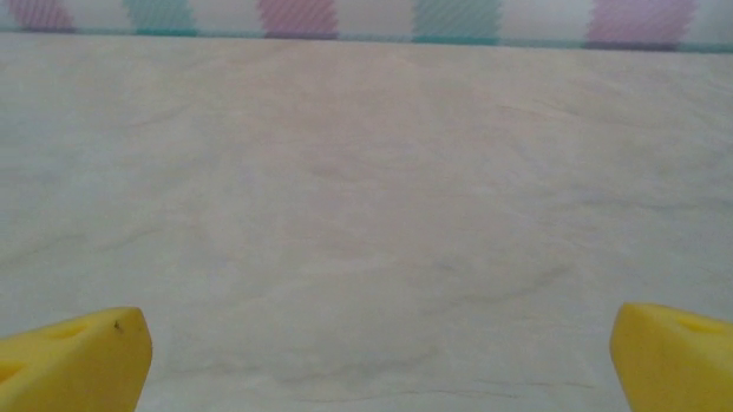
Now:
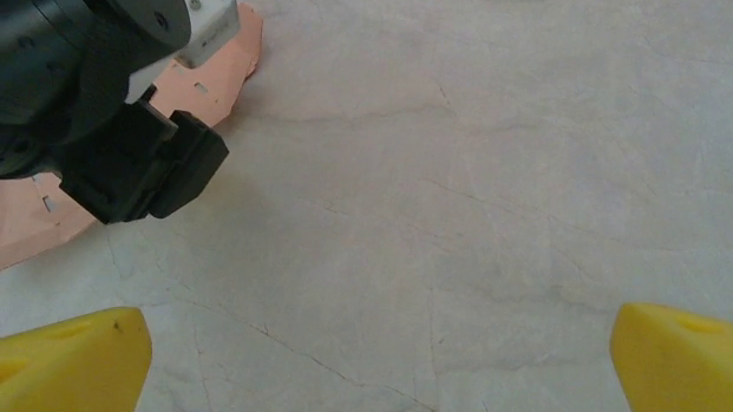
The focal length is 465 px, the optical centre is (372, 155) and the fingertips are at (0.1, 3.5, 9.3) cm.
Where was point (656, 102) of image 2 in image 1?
[251, 182]
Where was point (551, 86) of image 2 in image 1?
[174, 191]
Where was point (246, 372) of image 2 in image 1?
out of view
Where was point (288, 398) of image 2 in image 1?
out of view
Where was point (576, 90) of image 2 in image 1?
[193, 188]
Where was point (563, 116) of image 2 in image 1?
[181, 213]
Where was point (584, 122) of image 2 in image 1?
[197, 213]
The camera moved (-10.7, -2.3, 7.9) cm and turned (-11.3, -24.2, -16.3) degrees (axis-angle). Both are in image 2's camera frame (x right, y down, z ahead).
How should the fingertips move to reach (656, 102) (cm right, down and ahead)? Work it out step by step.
Match in image 1: (251, 182)
Lens distortion: small
Corrected for the turn = (251, 182) rotated by (11.3, 24.2, 16.3) degrees = (459, 83)
Disparity in x = 459 - 656 = -197 px
Pixels from centre = 459 - 372 = 87 px
Depth = (focal length × move right - pixels from centre × move ahead) / disparity = (465 × (-10.7) - 87 × 7.9) / (-197) = (-4975.5 - 687.3) / (-197) = -5662.8 / (-197) = 28.7 cm
Right of the camera ≈ 17.7 cm
Down from the camera ≈ -3.3 cm
Offset = (right, down, depth) - fingertips = (17.7, -3.3, 28.7) - (0.1, 3.5, 9.3) = (17.6, -6.8, 19.4) cm
If I closed now, would that point be between the fingertips? no
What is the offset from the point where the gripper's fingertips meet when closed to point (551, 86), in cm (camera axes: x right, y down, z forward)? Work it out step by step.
Match in image 1: (174, 191)
Lens distortion: small
Corrected for the turn = (174, 191) rotated by (11.3, 24.2, 16.3) degrees = (389, 73)
Disparity in x = 389 - 551 = -162 px
Pixels from centre = 389 - 372 = 17 px
Depth = (focal length × move right - pixels from centre × move ahead) / disparity = (465 × (-10.7) - 17 × 7.9) / (-162) = (-4975.5 - 134.3) / (-162) = -5109.8 / (-162) = 31.5 cm
Right of the camera = (x - centre x) × depth / focal length = (551 - 372) × 31.5 / 465 = 12.1 cm
Down from the camera = (y - centre y) × depth / focal length = (86 - 155) × 31.5 / 465 = -4.7 cm
Offset = (right, down, depth) - fingertips = (12.1, -4.7, 31.5) - (0.1, 3.5, 9.3) = (12.0, -8.2, 22.2) cm
If I closed now, would that point be between the fingertips? no
